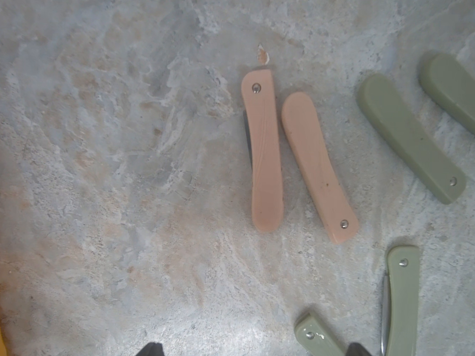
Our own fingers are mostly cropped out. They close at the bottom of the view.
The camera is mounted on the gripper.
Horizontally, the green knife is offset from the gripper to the right.
